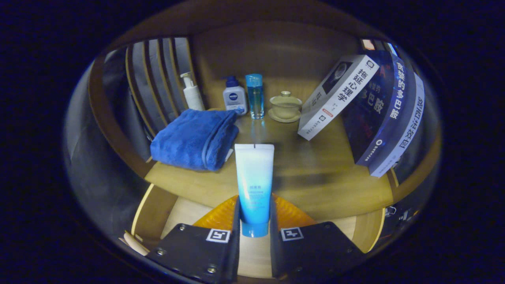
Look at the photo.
Input: Would the lens need a shorter focus distance for the blue-capped lotion bottle seen at (234, 98) than for the white-and-blue tube?
Output: No
Input: At a constant speed, which of the white-and-blue tube or the white pump bottle seen at (191, 92) would the camera reach sooner if heading straight for it?
Output: The white-and-blue tube
